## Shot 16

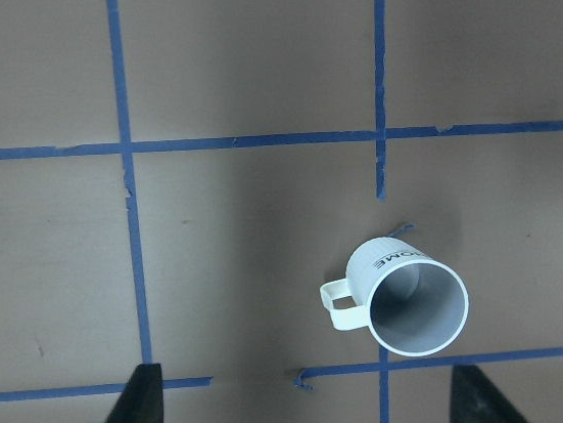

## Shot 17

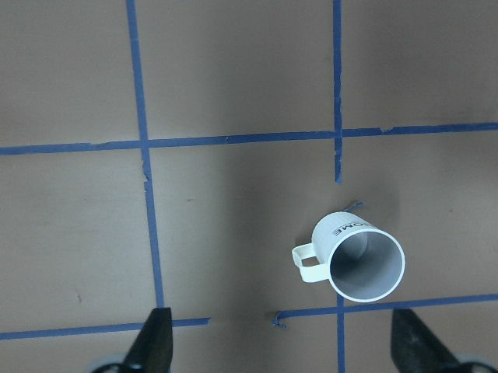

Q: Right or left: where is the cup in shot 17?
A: right
